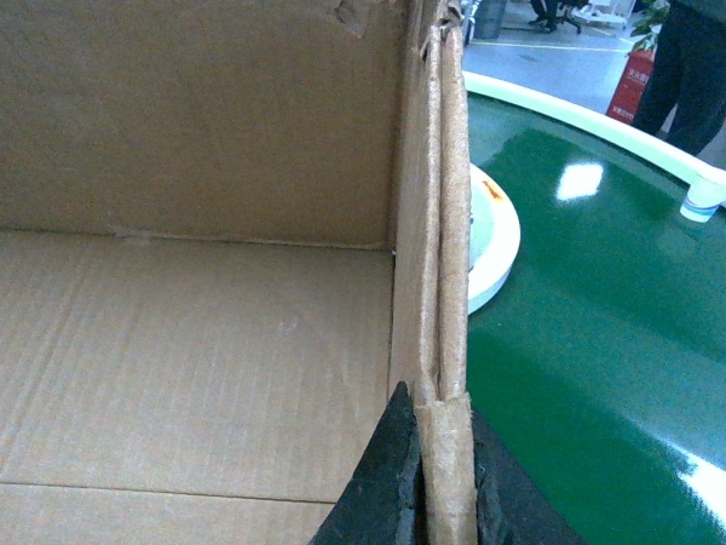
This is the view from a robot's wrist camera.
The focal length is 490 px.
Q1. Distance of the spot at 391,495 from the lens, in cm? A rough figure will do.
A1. 7 centimeters.

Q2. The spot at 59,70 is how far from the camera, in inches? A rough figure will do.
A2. 8 inches.

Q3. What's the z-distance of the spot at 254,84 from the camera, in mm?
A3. 200 millimeters.

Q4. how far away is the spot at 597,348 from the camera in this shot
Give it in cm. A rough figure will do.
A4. 58 centimeters.

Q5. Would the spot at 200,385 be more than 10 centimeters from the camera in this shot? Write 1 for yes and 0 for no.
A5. 1

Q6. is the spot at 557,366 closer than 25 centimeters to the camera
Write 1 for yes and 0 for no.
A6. 0

